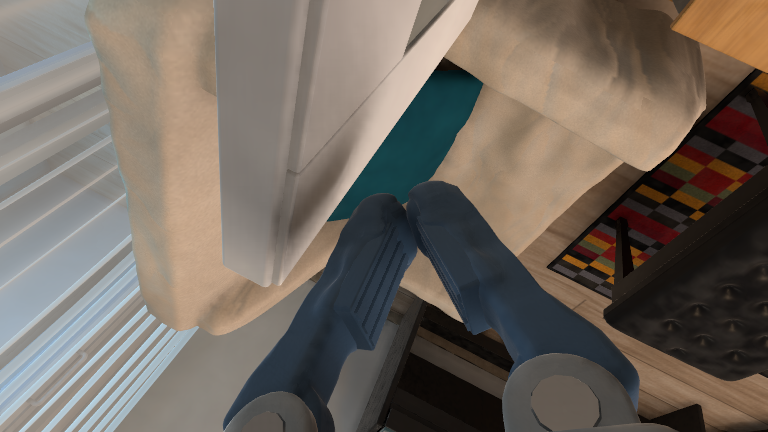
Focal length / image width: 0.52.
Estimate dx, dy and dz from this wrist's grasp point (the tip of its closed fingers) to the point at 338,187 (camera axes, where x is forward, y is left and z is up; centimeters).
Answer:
(1.6, 2.4, 1.0)

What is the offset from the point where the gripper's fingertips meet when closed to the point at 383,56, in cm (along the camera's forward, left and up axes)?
(-1.2, 0.9, 4.4)

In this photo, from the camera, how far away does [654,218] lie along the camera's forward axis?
1.357 metres

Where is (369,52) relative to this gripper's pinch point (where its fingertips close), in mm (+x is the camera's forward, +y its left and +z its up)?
(-26, 12, 39)

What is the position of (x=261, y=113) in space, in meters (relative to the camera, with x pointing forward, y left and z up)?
(0.079, 0.024, 0.020)

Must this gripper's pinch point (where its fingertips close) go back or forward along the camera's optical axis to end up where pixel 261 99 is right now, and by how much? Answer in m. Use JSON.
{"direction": "back", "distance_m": 0.046}

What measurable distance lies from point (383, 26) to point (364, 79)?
13mm

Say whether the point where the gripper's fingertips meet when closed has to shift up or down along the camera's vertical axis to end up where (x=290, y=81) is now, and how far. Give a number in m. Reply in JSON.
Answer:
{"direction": "up", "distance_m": 0.024}

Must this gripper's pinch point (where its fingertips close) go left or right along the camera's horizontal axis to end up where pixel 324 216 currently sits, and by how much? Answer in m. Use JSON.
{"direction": "left", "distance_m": 0.029}

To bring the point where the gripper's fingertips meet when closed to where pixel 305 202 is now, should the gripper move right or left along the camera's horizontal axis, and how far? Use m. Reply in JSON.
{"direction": "left", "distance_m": 0.029}

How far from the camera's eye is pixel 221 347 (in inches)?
77.02

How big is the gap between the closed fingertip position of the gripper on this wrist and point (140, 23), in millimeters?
380

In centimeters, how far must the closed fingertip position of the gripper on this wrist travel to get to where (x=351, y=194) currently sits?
76.5

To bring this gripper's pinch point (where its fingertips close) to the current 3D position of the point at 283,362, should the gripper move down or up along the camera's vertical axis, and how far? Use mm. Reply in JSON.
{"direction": "down", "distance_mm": 31}

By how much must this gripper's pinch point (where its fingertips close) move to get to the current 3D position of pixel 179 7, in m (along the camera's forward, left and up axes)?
(0.243, 0.193, 0.188)

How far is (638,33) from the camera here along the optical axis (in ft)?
2.511

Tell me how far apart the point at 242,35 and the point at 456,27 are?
0.210 m

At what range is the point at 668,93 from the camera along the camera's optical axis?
2.039ft

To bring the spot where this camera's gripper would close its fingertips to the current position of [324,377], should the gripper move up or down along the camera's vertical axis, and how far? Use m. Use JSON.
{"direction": "down", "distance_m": 0.035}

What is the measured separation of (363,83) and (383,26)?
0.048 ft
